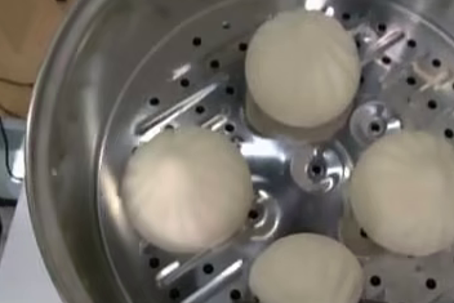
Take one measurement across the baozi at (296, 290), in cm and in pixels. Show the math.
True size ≈ 6.0 cm
Opposite edges: (252, 290), (361, 290)
Apparent size = 361 − 252 = 109 px
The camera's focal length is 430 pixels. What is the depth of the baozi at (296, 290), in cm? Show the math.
Depth = focal length × true size ÷ apparent size = 430 × 6.0 ÷ 109 = 23.7 cm
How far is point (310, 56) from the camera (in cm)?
25.2
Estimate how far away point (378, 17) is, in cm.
30.2
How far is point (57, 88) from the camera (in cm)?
21.7
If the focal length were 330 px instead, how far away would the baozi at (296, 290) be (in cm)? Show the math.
Depth = focal length × true size ÷ apparent size = 330 × 6.0 ÷ 109 = 18.2 cm
